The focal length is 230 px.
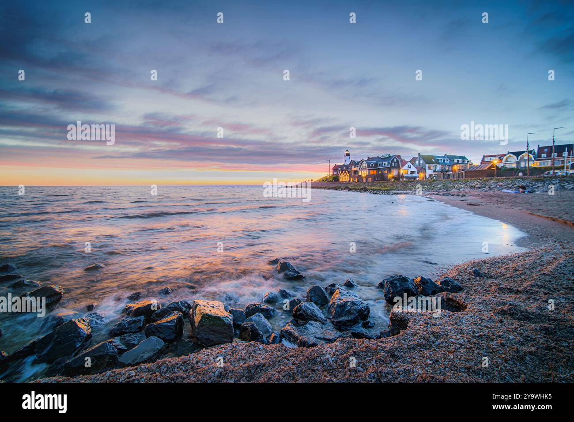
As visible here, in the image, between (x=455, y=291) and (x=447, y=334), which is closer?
(x=447, y=334)

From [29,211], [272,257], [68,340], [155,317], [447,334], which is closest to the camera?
[447,334]

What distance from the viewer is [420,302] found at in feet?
14.5

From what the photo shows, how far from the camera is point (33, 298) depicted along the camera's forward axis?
537 centimetres

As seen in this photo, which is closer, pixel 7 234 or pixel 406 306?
pixel 406 306

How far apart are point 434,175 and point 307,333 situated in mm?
87452

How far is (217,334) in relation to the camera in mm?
3691

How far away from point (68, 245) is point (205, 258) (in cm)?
727

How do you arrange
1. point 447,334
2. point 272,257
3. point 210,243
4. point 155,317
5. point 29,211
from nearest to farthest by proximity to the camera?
point 447,334, point 155,317, point 272,257, point 210,243, point 29,211

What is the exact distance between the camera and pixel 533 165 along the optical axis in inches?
2913

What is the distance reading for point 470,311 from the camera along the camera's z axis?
3771mm

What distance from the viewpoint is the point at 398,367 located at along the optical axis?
251 cm

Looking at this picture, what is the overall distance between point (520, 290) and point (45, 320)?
9466 millimetres

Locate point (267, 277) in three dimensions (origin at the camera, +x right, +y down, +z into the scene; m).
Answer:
(-0.58, 2.02, 6.93)

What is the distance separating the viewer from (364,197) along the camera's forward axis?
46.3 m

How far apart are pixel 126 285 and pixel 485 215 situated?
2074 centimetres

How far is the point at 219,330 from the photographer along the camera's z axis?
146 inches

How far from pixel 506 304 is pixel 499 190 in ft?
135

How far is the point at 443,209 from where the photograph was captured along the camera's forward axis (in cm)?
2192

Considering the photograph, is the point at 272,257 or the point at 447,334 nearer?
the point at 447,334

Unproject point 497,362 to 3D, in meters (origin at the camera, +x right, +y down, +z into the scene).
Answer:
(2.27, 1.63, 2.46)

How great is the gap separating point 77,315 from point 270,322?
411cm
